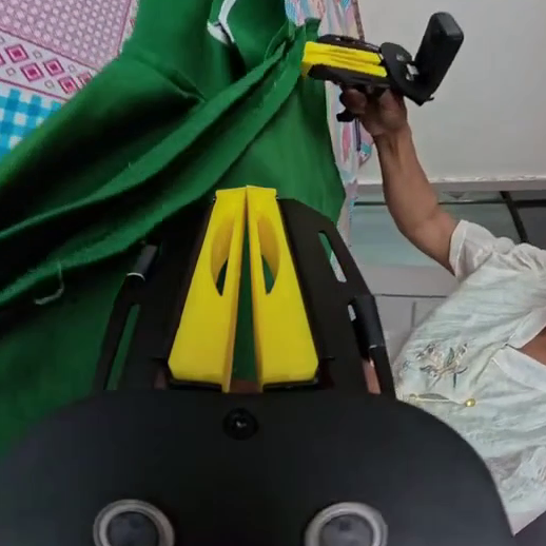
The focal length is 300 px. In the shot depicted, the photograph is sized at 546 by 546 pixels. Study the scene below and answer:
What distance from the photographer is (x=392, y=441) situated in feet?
0.174

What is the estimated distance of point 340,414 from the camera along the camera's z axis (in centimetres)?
5.7

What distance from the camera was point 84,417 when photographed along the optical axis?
0.051 m

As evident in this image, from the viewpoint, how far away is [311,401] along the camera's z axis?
5.9 centimetres

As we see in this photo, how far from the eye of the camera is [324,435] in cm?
5.4

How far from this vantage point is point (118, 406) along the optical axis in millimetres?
54

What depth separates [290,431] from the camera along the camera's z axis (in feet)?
0.179

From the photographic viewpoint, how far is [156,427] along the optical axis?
5.2 cm

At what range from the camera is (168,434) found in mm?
52
